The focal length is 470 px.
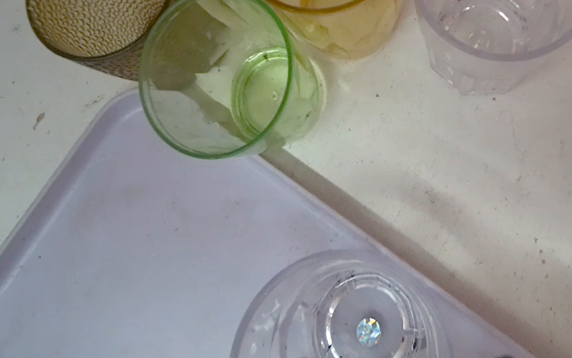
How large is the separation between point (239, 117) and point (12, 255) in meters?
0.148

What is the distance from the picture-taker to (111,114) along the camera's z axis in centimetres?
32.5

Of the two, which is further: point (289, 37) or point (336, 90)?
point (336, 90)

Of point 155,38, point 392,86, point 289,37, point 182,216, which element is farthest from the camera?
point 182,216

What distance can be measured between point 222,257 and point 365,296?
86 millimetres

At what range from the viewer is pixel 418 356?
0.259 metres

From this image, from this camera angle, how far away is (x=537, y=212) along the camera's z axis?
0.251m

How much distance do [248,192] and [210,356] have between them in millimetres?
86

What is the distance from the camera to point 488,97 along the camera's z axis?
0.868 ft

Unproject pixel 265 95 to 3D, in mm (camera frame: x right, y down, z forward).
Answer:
(-11, -49, 303)

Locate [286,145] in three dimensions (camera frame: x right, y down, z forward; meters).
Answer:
(0.002, -0.020, 0.295)

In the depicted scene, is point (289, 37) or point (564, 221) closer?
point (289, 37)

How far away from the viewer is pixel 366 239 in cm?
26.7

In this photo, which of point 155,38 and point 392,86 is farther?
point 392,86

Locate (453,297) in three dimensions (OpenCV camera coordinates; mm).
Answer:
(93, 61, 256)

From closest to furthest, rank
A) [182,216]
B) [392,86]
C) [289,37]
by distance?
[289,37] < [392,86] < [182,216]

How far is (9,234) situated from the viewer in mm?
323

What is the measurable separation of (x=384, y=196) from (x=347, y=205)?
0.023 m

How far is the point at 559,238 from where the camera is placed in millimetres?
246

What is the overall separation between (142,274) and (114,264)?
0.018m

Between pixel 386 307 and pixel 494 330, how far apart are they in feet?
0.198

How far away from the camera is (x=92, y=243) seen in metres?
0.319

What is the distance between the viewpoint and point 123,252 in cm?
31.4
